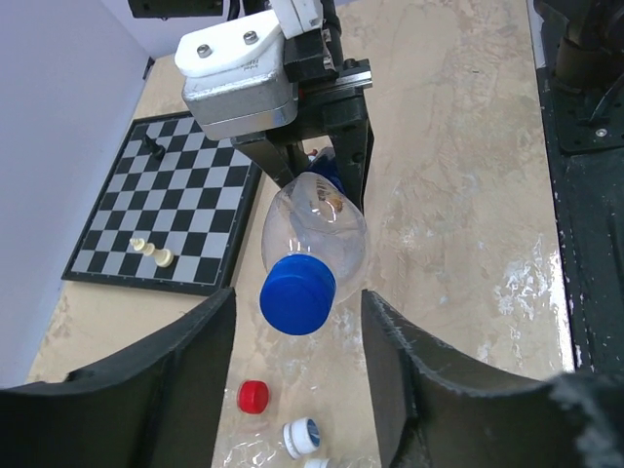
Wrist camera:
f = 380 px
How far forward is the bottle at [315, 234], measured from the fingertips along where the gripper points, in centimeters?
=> 4.6 centimeters
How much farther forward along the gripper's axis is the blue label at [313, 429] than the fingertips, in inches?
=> 0.8 inches
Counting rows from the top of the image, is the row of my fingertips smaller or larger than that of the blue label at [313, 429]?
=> smaller
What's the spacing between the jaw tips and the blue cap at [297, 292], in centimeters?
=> 0.5 centimeters
